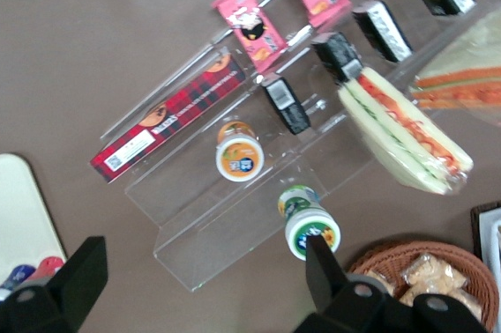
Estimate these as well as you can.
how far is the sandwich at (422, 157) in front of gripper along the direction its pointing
6.9 inches
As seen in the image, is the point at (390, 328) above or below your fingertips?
Below
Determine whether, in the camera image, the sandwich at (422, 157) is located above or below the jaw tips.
Above
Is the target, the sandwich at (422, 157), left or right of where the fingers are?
Right
